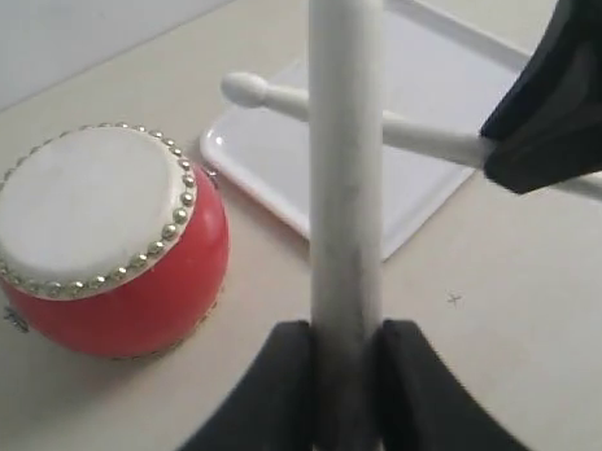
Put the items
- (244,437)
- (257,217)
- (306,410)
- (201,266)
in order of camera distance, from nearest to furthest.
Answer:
(244,437) → (306,410) → (201,266) → (257,217)

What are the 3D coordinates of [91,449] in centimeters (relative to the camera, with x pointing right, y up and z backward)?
(-12.6, -13.5, -40.5)

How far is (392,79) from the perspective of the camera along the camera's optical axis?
0.551 metres

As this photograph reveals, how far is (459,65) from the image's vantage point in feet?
1.809

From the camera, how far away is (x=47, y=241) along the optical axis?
365mm

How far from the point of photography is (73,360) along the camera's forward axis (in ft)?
1.444

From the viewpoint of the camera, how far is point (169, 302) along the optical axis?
383 millimetres

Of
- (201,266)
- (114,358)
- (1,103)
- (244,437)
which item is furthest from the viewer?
(1,103)

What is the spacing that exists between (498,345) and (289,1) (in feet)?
1.318

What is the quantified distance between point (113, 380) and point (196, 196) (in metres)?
0.136

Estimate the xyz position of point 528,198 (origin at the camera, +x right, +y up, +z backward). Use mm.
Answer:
(168, 20, -463)

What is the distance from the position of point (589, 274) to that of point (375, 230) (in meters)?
0.361

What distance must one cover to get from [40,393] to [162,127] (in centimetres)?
23.3

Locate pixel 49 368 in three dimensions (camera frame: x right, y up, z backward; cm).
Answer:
(-16.4, -9.4, -43.9)

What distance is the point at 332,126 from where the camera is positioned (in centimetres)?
10.9

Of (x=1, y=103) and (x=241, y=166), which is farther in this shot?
(x=1, y=103)

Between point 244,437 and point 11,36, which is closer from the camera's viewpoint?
point 244,437

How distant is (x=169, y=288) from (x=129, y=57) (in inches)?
12.50

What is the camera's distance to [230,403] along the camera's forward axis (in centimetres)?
8.8

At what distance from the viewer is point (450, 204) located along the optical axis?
46.8cm

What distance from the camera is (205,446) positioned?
78 mm

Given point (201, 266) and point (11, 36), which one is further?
point (11, 36)

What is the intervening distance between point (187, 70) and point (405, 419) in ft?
1.790
